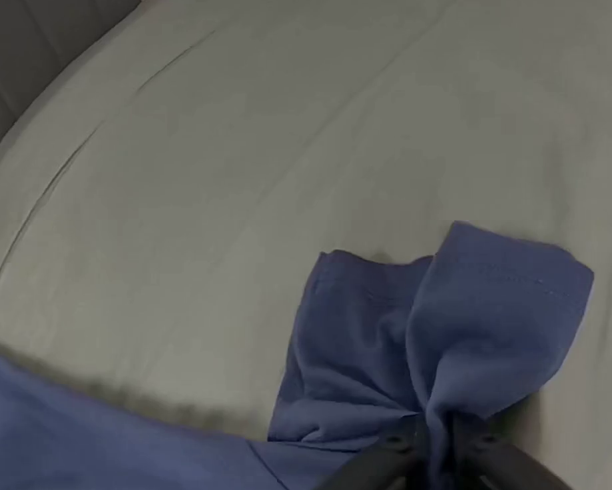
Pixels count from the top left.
**Question:** Compare point (391, 101) with point (591, 403): which one is closer to the camera?
**Answer:** Point (591, 403)

**Question:** At what distance from the camera does point (335, 37) appear? No need to be exact. Spell it out.
**Answer:** Twenty-nine centimetres

**Question:** Estimate how far from the lens point (579, 255) is. No need to be exact. Spell it out.
**Answer:** Twelve centimetres

